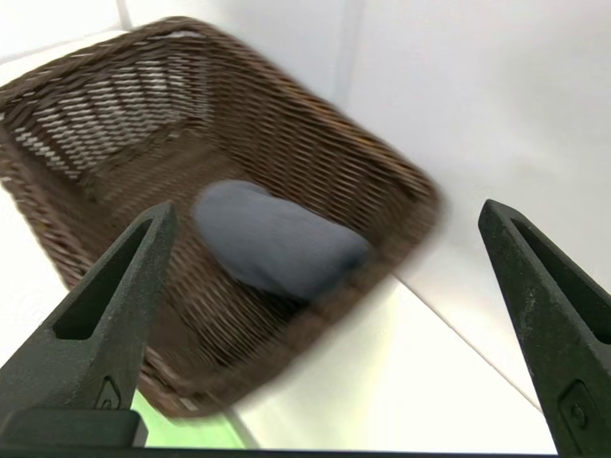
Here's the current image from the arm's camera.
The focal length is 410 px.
**Find the depth of point <421, 48>. Answer in a sentence.**
The depth is 8.6 inches.

**Give me the direct distance from point <310, 27> to point <140, 128>. Tell me briefly.**
Looks like 7.6 inches.

**what is distance of point <23, 264> to the camera
Answer in a sentence.**
It's about 12.7 inches away.

**In this photo, does point <269, 373> lie less than 5 inches from the point the shot was taken from? Answer yes or no.**
no

**Depth estimate for point <310, 27>, please. Answer in a sentence.**
It's about 10.7 inches away.

**distance from camera to point <576, 54>? Tell me briefly.**
Looks like 6.5 inches.

